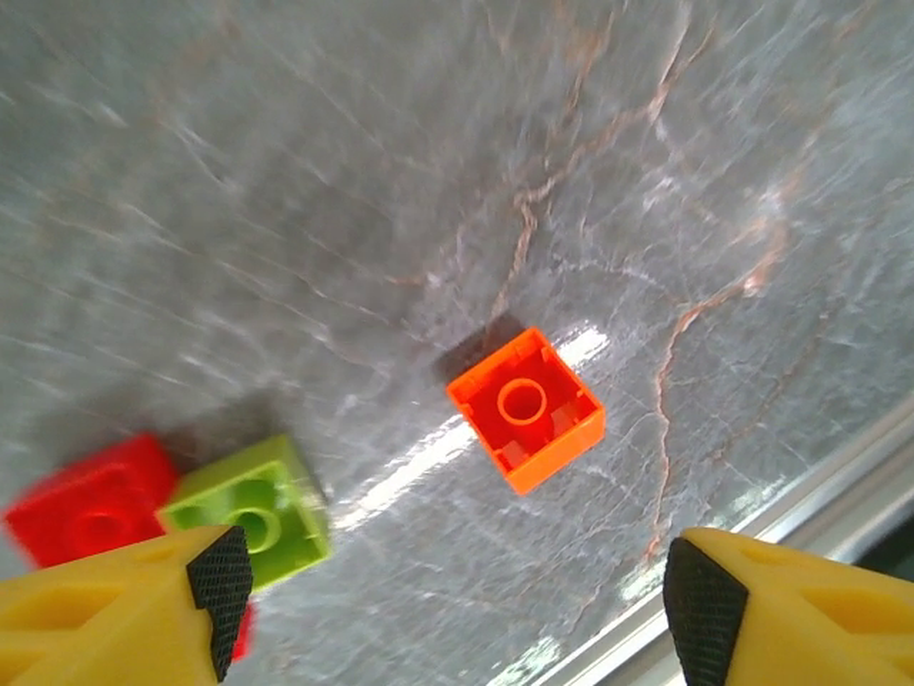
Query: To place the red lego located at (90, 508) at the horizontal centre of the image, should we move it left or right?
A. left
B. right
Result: B.
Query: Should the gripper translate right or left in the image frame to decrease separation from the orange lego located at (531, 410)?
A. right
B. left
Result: A.
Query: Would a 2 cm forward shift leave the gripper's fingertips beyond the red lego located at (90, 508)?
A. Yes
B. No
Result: B.
